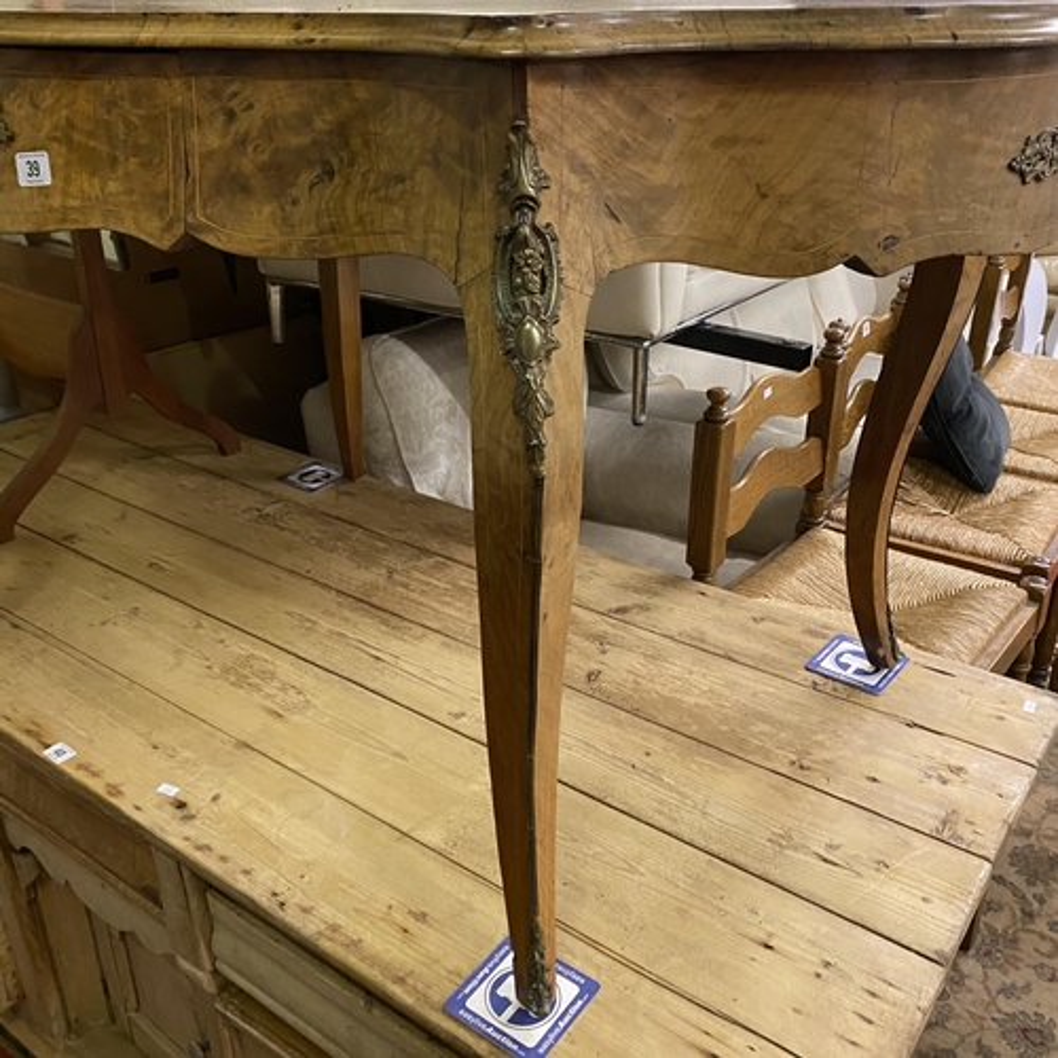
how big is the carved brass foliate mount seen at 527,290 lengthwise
0.29 metres
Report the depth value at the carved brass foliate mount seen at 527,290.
1.35 metres
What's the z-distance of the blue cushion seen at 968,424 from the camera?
2.87 metres
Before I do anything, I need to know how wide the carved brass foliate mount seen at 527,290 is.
0.05 metres
